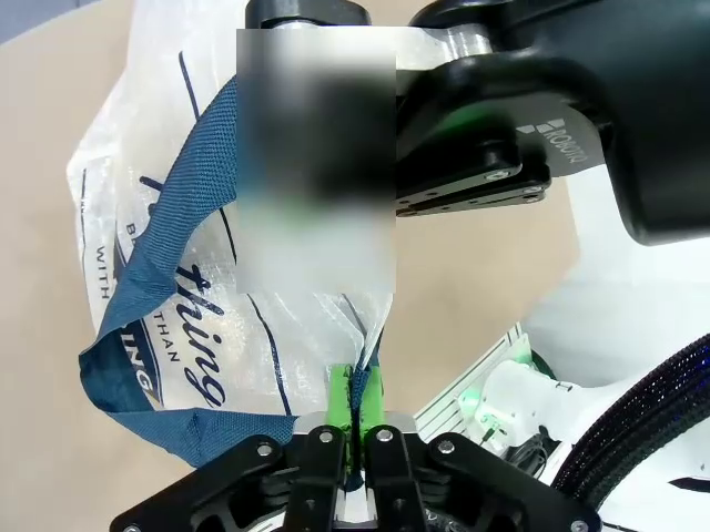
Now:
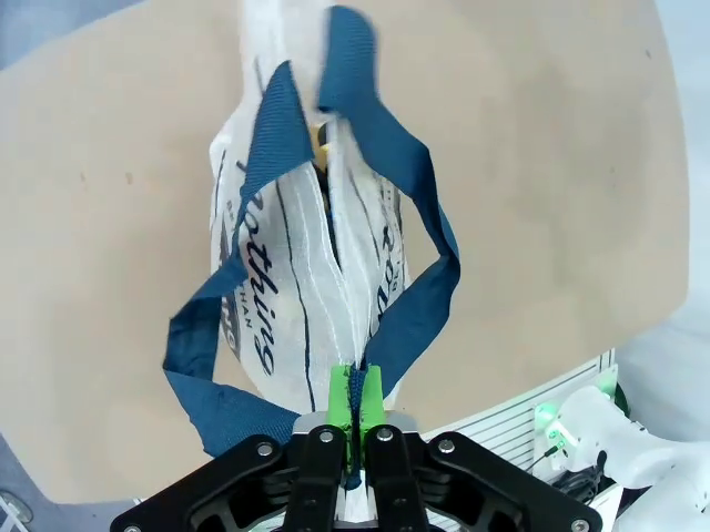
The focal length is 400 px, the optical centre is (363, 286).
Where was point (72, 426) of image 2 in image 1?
out of view
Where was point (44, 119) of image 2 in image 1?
out of view
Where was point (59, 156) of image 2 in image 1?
out of view
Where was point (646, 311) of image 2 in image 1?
[542, 275]
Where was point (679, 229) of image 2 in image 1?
[556, 189]
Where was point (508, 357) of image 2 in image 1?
[419, 358]
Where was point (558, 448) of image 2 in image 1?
[494, 429]
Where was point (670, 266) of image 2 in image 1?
[555, 226]
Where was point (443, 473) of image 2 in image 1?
on the gripper
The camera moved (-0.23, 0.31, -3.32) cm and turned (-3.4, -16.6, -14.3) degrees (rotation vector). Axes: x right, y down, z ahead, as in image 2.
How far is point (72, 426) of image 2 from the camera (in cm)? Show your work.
Same point in image 1: out of view, so can't triangulate
Depth by eye ≈ 40.8 cm
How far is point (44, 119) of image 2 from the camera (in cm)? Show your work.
Same point in image 1: out of view, so can't triangulate
Depth by eye ≈ 31.7 cm
